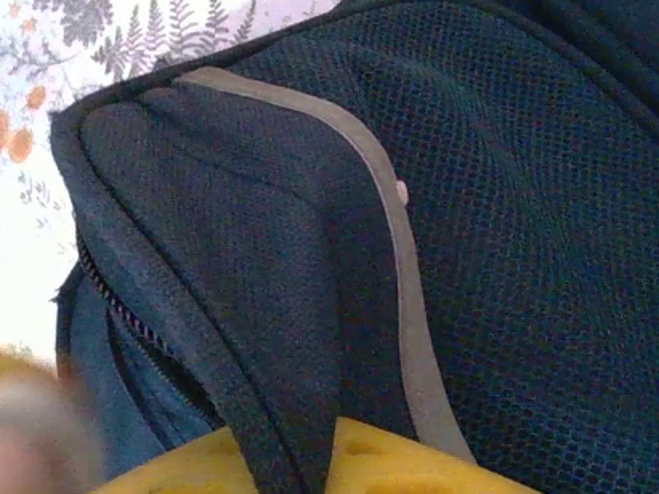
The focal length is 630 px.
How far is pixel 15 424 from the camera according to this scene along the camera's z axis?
9.3 cm

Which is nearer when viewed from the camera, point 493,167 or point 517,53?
point 493,167

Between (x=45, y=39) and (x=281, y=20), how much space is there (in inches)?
8.89

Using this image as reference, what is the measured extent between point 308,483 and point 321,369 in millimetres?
15

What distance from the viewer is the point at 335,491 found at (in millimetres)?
69

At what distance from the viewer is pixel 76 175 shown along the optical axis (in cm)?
8.0

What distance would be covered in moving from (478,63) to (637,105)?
0.141 ft

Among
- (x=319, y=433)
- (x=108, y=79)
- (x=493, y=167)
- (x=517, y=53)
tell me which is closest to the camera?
(x=319, y=433)

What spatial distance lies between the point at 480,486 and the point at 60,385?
0.068m

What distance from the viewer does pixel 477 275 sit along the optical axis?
12.8cm

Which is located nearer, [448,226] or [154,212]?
[154,212]

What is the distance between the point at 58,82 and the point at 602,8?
40.0 centimetres

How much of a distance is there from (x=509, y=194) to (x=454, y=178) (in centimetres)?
1.4

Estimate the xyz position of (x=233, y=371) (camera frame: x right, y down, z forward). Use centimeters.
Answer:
(-1.0, 1.3, 6.8)

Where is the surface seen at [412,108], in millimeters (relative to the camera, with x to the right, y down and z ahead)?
(18, -31, 139)

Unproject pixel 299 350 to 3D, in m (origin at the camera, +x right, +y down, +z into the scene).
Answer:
(-0.004, 0.013, 0.080)

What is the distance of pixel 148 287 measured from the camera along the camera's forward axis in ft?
0.241

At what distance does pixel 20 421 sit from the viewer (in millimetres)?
94

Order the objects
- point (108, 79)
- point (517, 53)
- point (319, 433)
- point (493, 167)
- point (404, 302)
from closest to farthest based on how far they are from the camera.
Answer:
point (319, 433) < point (404, 302) < point (493, 167) < point (517, 53) < point (108, 79)

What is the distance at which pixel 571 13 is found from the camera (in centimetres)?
18.0

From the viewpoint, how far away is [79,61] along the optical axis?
0.445m

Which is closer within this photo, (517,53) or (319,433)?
(319,433)

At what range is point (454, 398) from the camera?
0.120m
